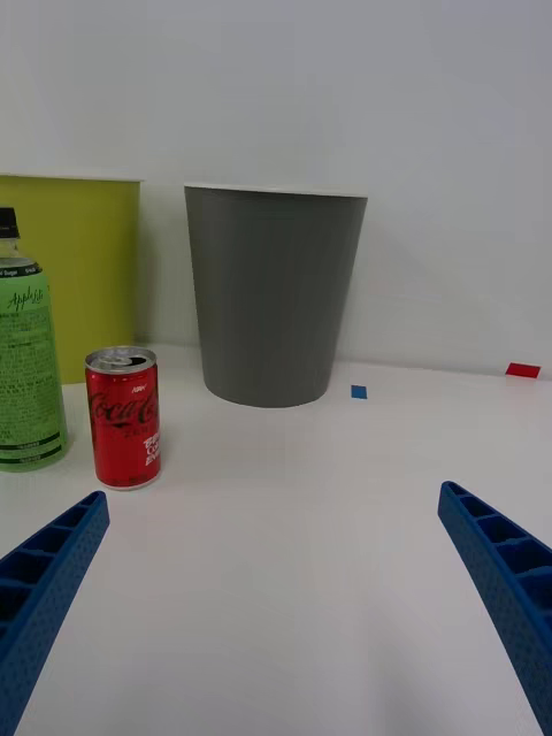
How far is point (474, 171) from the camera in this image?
559 millimetres

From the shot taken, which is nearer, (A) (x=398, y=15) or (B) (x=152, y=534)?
(B) (x=152, y=534)

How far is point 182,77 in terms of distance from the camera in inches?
21.54

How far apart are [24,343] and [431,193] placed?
19.70 inches

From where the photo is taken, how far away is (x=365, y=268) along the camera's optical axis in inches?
24.43

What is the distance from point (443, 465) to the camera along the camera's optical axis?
426 millimetres

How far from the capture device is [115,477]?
0.352 m

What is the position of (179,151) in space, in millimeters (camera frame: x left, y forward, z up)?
(122, 581, 283)

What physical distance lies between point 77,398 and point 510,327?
575mm

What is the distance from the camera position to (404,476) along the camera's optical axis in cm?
40.4

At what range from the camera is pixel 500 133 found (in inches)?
21.26

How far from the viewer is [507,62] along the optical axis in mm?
511

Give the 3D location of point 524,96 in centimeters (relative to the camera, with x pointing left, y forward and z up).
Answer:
(-29.3, 52.2, 31.9)

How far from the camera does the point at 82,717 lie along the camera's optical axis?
20.8 cm

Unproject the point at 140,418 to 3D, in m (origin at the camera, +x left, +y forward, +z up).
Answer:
(0.101, 0.340, -0.037)

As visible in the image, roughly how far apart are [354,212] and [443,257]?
0.213 metres

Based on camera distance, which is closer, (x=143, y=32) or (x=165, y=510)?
(x=165, y=510)

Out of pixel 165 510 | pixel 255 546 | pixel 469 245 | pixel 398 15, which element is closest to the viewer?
pixel 255 546

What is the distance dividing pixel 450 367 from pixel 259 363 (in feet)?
1.066

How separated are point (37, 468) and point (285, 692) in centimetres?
26.6

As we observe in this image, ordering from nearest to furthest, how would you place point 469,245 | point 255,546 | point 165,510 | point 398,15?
1. point 255,546
2. point 165,510
3. point 398,15
4. point 469,245

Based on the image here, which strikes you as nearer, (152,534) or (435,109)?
(152,534)

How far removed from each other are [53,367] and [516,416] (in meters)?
0.500
